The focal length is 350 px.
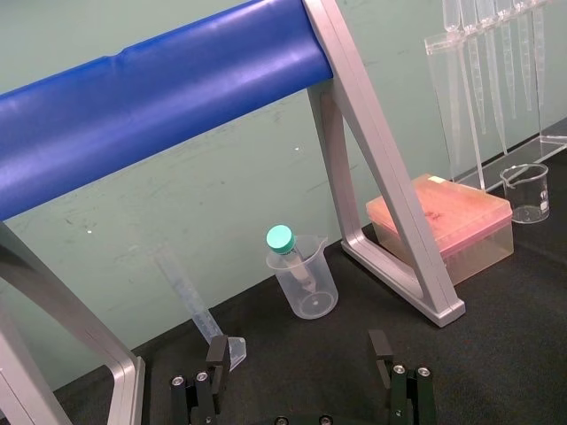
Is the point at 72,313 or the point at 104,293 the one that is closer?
the point at 72,313

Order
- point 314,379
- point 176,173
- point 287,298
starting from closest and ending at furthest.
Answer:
point 314,379 < point 287,298 < point 176,173

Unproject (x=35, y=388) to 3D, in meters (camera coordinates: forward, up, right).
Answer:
(0.248, -0.125, -0.178)

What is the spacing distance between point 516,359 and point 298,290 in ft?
0.584

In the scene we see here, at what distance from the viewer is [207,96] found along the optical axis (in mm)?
245

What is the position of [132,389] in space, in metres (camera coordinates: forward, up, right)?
(0.360, -0.183, -0.159)

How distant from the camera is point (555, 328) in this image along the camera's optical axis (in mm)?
234

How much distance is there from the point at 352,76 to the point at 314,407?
0.808ft

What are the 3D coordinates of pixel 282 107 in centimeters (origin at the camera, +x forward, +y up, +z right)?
(65.4, 19.6, -0.8)

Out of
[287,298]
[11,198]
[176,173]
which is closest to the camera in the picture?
[11,198]

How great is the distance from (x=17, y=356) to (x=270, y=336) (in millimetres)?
208

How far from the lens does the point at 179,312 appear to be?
2.463ft

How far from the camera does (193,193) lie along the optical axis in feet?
2.194

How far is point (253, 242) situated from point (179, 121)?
51.2cm

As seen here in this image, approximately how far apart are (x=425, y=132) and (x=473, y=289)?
545 mm

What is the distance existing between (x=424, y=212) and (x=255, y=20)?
0.680ft

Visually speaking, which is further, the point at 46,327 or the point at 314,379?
the point at 46,327

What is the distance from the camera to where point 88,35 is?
544 millimetres

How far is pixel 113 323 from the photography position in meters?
0.728

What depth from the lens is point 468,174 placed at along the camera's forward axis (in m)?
0.337

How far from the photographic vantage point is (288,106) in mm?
654

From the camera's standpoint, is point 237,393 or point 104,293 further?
point 104,293

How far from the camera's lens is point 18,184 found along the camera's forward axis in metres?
0.233
